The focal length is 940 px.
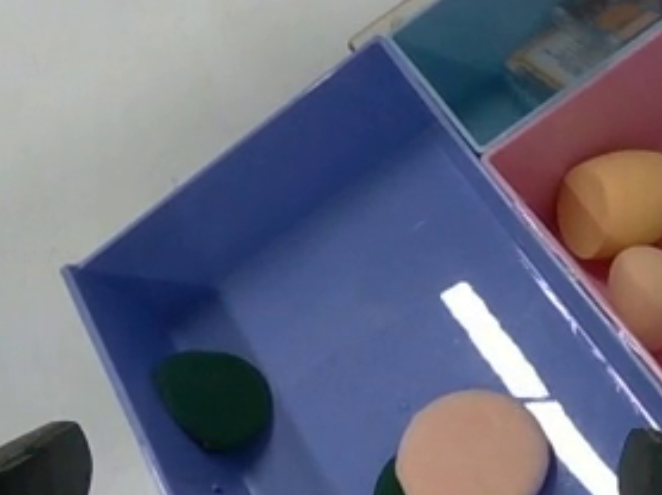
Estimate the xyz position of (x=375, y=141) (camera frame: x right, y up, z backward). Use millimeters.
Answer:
(20, 47, -428)

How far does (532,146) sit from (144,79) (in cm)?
26.3

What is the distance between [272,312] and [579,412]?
0.492 feet

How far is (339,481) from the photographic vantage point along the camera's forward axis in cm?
38.8

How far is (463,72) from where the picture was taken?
1.376 ft

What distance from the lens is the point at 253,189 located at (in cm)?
41.6

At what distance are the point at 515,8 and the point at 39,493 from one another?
330mm

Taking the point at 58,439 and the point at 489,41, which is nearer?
the point at 58,439

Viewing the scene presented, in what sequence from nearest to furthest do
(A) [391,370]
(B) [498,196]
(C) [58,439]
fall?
(C) [58,439]
(B) [498,196]
(A) [391,370]

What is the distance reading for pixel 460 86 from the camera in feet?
1.40

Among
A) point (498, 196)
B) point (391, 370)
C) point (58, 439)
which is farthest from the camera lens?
point (391, 370)

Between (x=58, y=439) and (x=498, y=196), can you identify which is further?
(x=498, y=196)

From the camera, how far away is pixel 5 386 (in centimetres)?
48.6

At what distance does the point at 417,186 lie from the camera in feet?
1.42

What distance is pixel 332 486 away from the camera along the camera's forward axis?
0.39 metres

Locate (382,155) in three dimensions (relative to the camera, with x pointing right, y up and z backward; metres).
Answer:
(0.024, 0.042, -0.437)

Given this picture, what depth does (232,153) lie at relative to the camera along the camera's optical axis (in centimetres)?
39.6

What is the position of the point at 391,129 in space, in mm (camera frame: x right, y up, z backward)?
(28, 52, -427)

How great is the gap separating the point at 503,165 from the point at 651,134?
0.07 meters

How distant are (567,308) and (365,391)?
0.306ft

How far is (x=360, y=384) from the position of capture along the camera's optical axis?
40.3 centimetres

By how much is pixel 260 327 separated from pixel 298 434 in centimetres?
5.6
